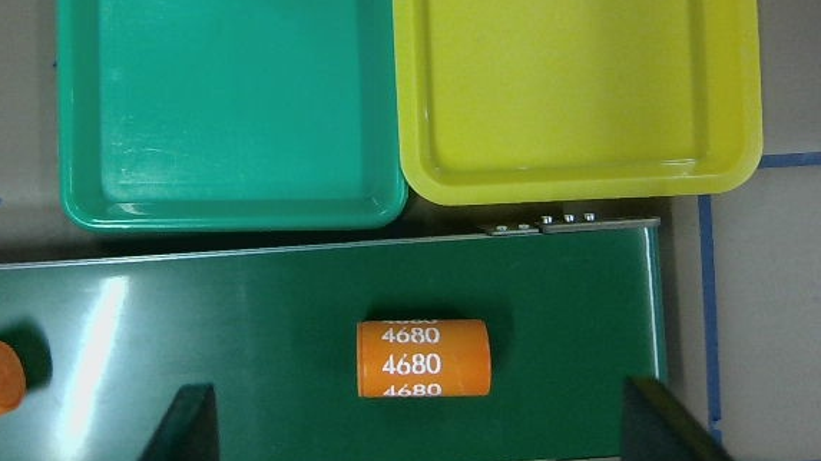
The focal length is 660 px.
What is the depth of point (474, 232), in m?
0.468
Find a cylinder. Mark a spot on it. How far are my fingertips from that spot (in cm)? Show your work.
Where the fingertips would meet: pixel (415, 400), depth ≈ 16.0 cm
Cylinder: pixel (406, 357), depth ≈ 41.8 cm
Forward = object depth - fingertip depth = 41.8 - 16.0 = 25.8 cm
Right of the fingertips ≈ 1.2 cm
Down from the fingertips ≈ 7.0 cm
Distance = √(forward² + right² + down²) = √(25.8² + 1.2² + 7.0²) = 26.8 cm
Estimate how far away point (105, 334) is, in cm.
44.0
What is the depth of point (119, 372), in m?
0.440
